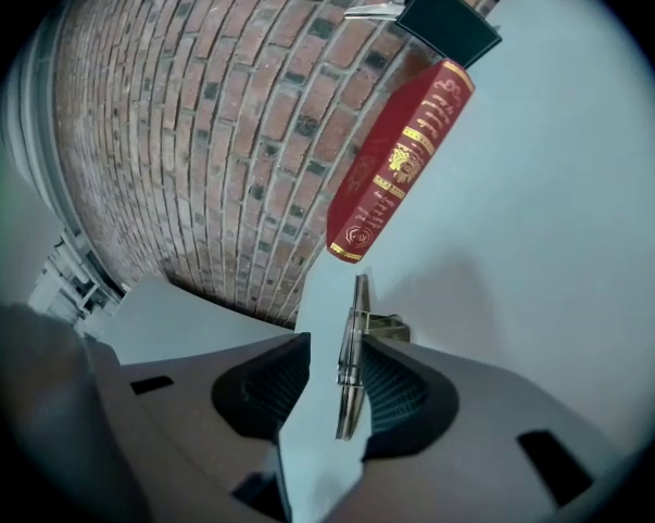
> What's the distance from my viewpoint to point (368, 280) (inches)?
Roughly 7.2 inches from the viewpoint.
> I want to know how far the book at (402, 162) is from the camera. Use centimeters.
I'd estimate 14.1 centimeters.
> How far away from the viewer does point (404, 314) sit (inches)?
4.6 inches from the camera.
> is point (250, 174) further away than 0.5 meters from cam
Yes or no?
no
